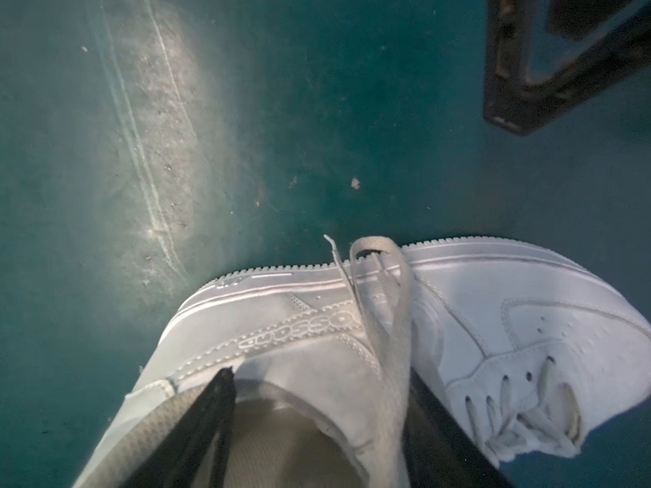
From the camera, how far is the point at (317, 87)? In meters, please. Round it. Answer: 0.15 m, roughly.
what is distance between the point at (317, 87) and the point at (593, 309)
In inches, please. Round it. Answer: Around 7 in.
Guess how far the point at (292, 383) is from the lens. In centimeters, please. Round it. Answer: Looks like 11 cm.
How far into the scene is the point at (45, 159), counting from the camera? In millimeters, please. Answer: It's roughly 152 mm from the lens.
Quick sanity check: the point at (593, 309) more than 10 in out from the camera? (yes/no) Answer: No
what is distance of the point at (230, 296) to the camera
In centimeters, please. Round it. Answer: That's 15 cm.
